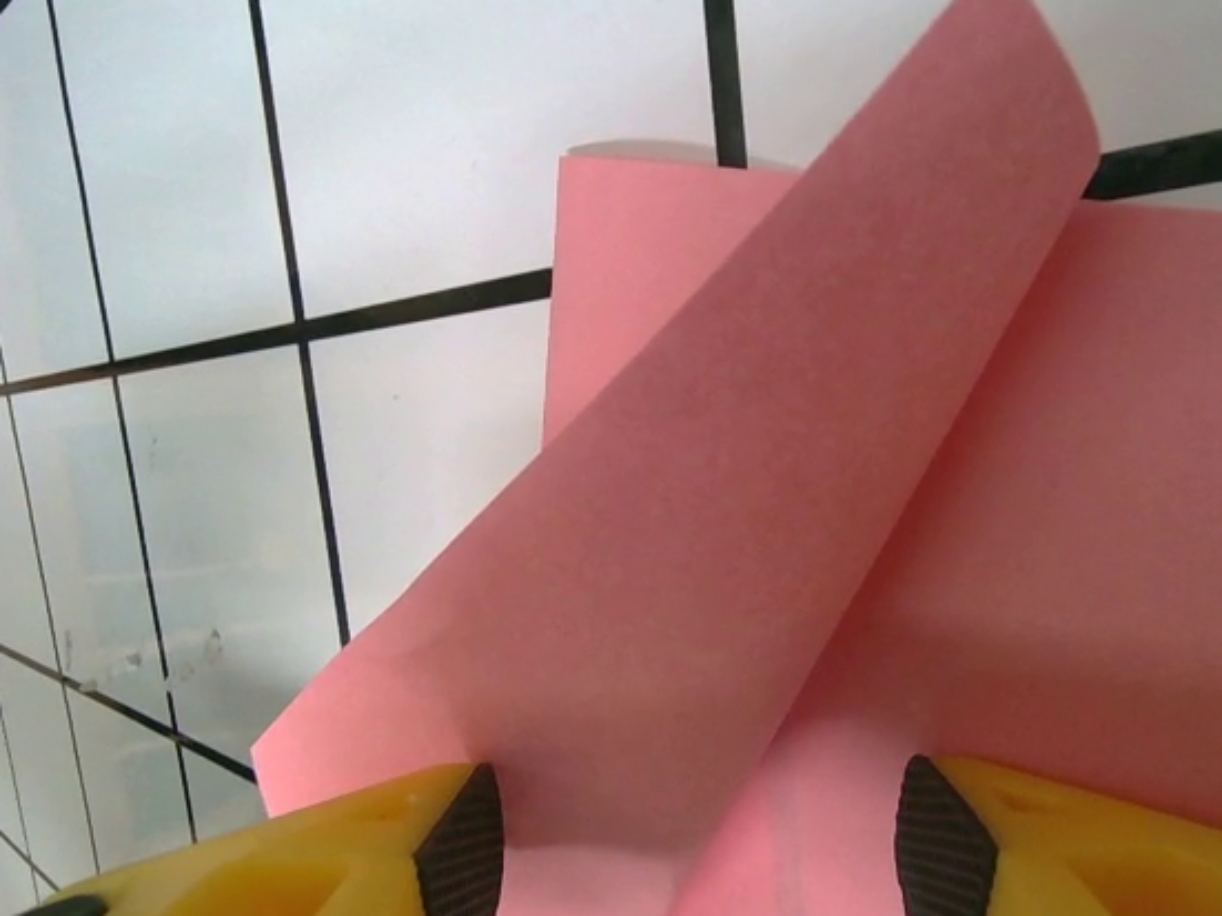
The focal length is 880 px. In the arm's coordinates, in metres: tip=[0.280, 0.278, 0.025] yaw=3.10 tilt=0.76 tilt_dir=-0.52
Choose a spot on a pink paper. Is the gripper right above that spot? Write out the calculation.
Pink paper: at (613, 639)
Spot straight below the gripper: (742, 781)
Gap right in the picture ≈ -0.011 m
Gap up in the picture ≈ 0.018 m
Picture right, in the arm's axes = (cos(yaw), sin(yaw)) = (cos(3.10), sin(3.10)) = (-0.999, 0.042)
Picture up, in the arm's axes = (-sin(yaw), cos(yaw)) = (-0.042, -0.999)
Move = gap right × picture right + gap up × picture up = -0.011 × (-0.999, 0.042) + 0.018 × (-0.042, -0.999) = (0.010, -0.018) m
Goal = tip + move = (0.280, 0.278) + (0.010, -0.018) = (0.290, 0.260) m
Length of the move = √(0.010² + (-0.018)²) = 0.021 m
Lined up (within 0.02 m)? 0.021 ≥ 0.02, so no
